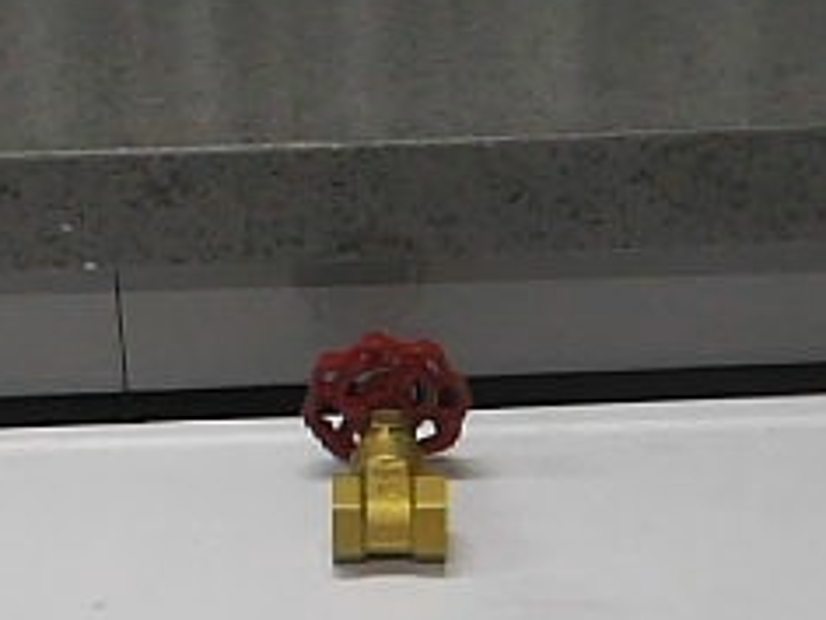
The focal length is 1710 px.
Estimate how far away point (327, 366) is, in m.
0.527
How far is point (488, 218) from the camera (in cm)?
54.8
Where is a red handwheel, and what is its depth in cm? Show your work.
Position in the image: (386, 373)
Edge pixels: (309, 398), (466, 391)
Size in pixels = √((466 − 309)² + (398 − 391)²) = 157 px
True size ≈ 4.9 cm
Distance from the camera = focal length × true size ÷ size in pixels = 1710 × 4.9 ÷ 157 = 53.4 cm
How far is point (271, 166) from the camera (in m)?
0.538
